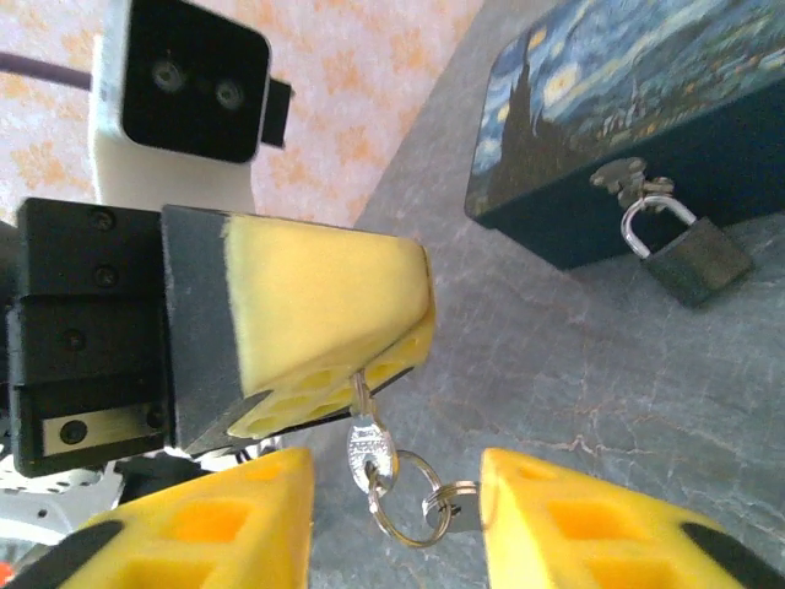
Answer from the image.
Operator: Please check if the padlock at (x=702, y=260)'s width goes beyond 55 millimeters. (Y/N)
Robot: N
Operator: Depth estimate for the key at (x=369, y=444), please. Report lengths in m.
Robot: 0.099 meters
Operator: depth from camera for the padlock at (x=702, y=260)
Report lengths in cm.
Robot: 20.3 centimeters
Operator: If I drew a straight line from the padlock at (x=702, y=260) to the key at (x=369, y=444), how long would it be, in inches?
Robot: 6.9 inches
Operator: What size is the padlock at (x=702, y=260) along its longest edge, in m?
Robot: 0.052 meters
